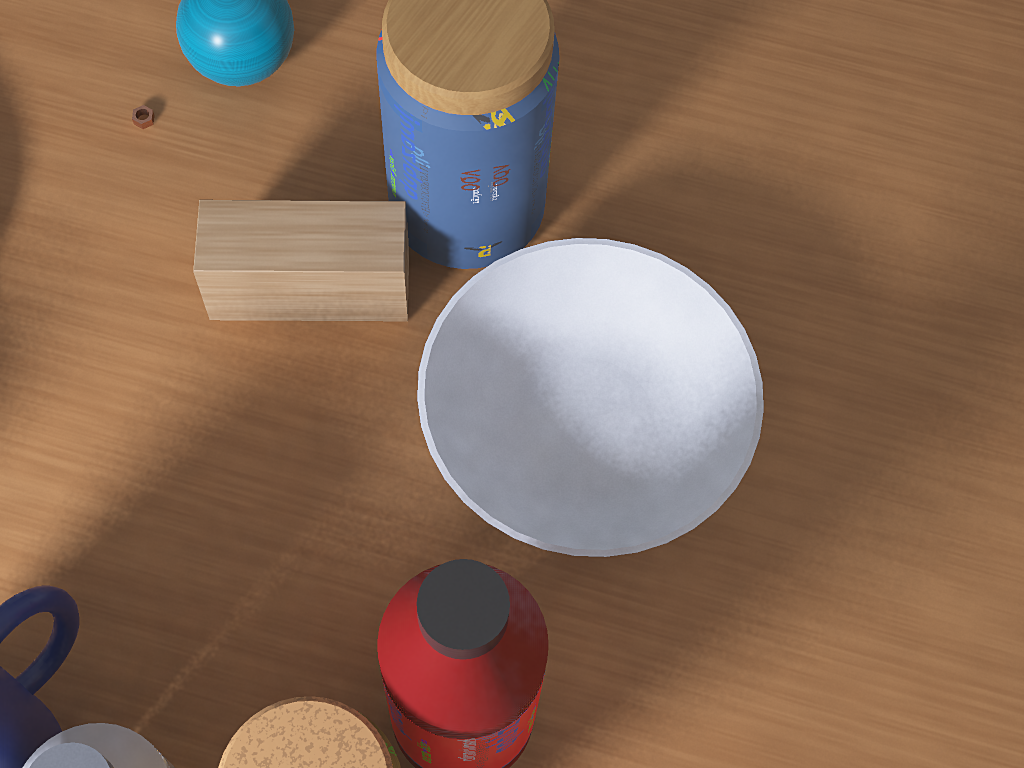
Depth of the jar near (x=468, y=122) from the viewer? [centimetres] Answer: ~62.2 cm
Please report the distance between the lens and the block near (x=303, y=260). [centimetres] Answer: ~68.1 cm
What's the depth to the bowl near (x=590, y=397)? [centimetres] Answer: ~70.9 cm
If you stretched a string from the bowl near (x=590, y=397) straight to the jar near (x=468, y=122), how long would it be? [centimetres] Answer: ~15.1 cm
